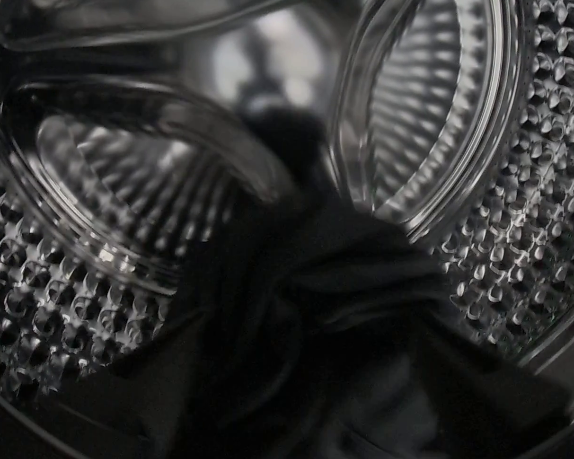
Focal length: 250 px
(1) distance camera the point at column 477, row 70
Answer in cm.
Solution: 16.8 cm
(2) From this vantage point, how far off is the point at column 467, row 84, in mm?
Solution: 180 mm
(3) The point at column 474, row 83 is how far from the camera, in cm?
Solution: 17.7 cm
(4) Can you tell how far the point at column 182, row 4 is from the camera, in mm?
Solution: 100 mm
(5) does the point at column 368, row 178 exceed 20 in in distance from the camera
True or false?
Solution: false
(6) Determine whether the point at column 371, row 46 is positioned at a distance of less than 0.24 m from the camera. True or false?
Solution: true
